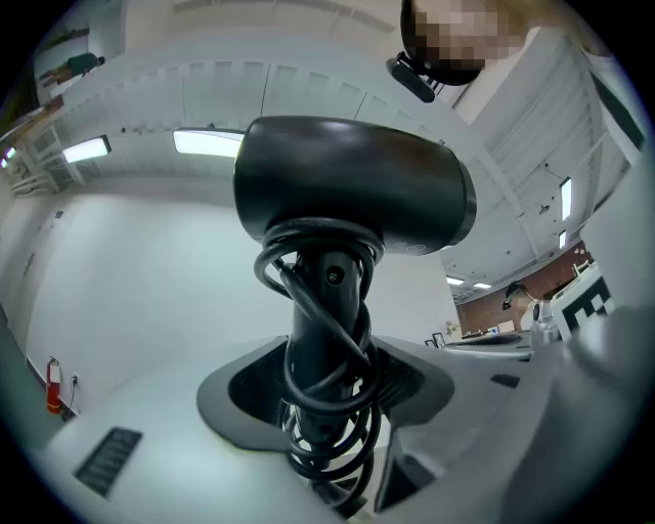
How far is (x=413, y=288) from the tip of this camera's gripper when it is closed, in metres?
1.615

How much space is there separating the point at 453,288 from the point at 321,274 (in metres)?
4.257

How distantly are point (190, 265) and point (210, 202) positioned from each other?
628 millimetres

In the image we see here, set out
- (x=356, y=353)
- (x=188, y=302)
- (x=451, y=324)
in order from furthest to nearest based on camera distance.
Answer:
(x=451, y=324), (x=188, y=302), (x=356, y=353)

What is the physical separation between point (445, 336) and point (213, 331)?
6.719 feet

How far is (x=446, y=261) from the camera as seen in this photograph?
7.504 ft

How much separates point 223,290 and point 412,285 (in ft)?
5.459

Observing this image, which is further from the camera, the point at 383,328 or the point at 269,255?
the point at 383,328

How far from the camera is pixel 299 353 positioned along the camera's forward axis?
0.085 m

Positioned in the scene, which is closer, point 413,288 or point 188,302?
point 188,302

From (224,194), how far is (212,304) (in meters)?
1.004

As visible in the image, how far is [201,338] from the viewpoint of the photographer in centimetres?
71.4

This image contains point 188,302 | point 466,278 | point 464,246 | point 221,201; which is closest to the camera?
point 188,302

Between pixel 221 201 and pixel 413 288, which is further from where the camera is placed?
pixel 413 288

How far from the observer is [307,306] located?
78 mm

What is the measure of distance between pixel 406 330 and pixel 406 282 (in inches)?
18.36

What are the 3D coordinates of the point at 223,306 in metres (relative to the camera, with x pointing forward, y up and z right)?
(0.849, -0.289, -0.659)

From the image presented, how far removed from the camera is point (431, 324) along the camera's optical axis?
1319 mm

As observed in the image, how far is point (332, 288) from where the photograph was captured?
0.083 metres

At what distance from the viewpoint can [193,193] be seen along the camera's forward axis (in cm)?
111.5

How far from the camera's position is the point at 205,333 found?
0.736m

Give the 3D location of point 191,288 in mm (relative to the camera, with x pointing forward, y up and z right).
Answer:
(816, -179, -894)

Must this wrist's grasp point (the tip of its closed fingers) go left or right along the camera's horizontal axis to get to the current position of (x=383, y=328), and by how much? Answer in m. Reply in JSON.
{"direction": "right", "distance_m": 0.436}

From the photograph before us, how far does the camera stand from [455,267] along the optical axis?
2.509 m

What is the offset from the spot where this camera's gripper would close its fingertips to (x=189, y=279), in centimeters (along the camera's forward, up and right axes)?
(72.1, -7.4, -93.4)

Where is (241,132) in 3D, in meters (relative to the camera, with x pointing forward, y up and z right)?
(0.709, 0.789, -0.532)

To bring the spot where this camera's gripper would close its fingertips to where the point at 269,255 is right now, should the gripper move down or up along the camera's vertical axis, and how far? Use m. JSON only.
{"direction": "up", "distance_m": 0.056}
